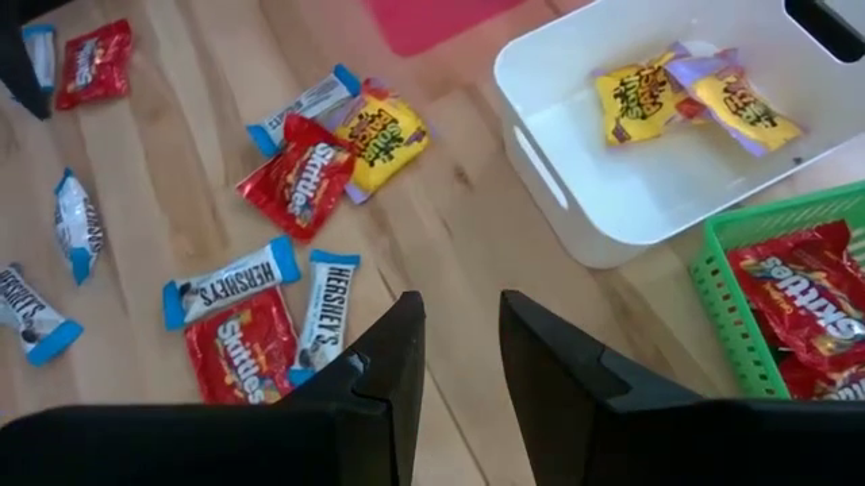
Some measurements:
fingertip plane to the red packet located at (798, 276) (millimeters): 123
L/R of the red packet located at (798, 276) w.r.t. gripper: right
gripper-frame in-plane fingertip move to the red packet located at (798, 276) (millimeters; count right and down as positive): [194, 48]
